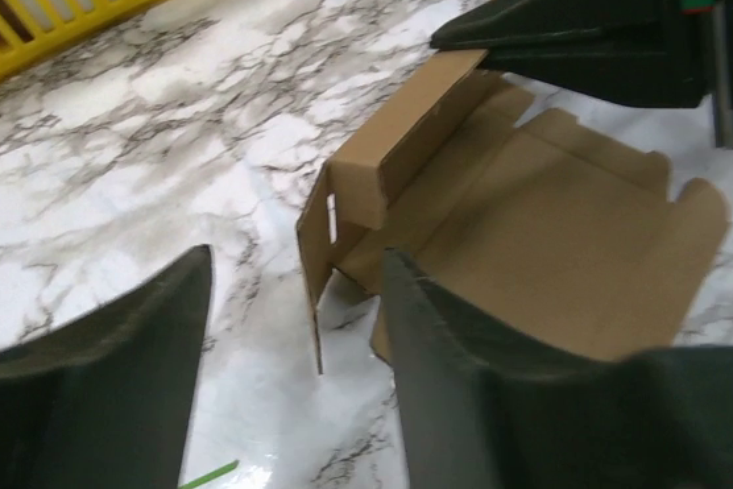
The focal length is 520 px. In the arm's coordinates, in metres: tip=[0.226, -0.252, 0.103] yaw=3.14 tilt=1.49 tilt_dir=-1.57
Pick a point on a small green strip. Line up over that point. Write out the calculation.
Small green strip: pixel (228, 468)
Spot straight below the gripper: (323, 357)
Gap right in the picture ≈ -0.038 m
Gap up in the picture ≈ -0.042 m
Picture right, in the arm's axes = (cos(yaw), sin(yaw)) = (cos(3.14), sin(3.14)) = (-1.000, 0.002)
Picture up, in the arm's axes = (-sin(yaw), cos(yaw)) = (-0.002, -1.000)
Move = gap right · picture right + gap up · picture up = -0.038 · (-1.000, 0.002) + (-0.042) · (-0.002, -1.000) = (0.038, 0.042) m
Goal = tip + move = (0.226, -0.252) + (0.038, 0.042) = (0.264, -0.210) m
Distance to move = √(0.038² + 0.042²) = 0.057 m
Already lined up (within 0.02 m)? 0.057 ≥ 0.02, so no
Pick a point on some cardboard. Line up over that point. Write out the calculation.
Cardboard: pixel (542, 220)
Spot straight below the gripper: (323, 357)
Gap right in the picture ≈ 0.107 m
Gap up in the picture ≈ 0.061 m
Picture right, in the arm's axes = (cos(yaw), sin(yaw)) = (cos(3.14), sin(3.14)) = (-1.000, 0.002)
Picture up, in the arm's axes = (-sin(yaw), cos(yaw)) = (-0.002, -1.000)
Move = gap right · picture right + gap up · picture up = 0.107 · (-1.000, 0.002) + 0.061 · (-0.002, -1.000) = (-0.107, -0.061) m
Goal = tip + move = (0.226, -0.252) + (-0.107, -0.061) = (0.119, -0.313) m
Distance to move = √((-0.107)² + (-0.061)²) = 0.123 m
Already lined up (within 0.02 m)? 0.123 ≥ 0.02, so no
